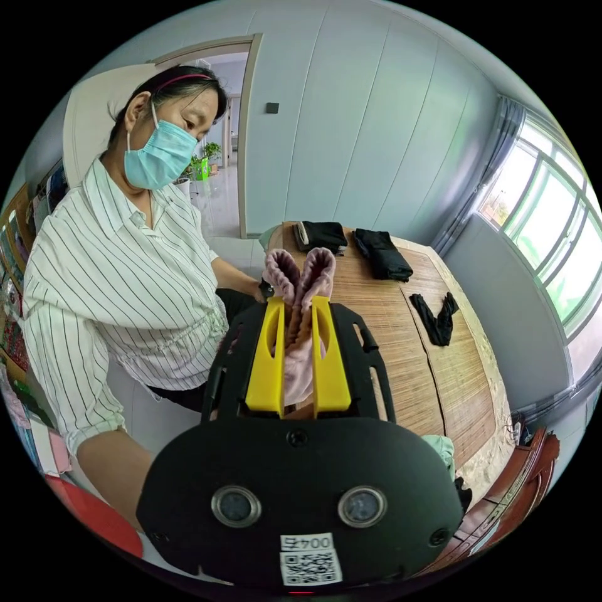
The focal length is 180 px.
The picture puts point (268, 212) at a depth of 172.8 cm.
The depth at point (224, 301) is 72.5 cm.
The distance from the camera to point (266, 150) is 118.4 cm.
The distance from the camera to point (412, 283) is 114.5 cm.
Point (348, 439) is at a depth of 4.4 cm.
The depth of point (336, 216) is 185.0 cm.
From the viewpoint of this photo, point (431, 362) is 78.5 cm away.
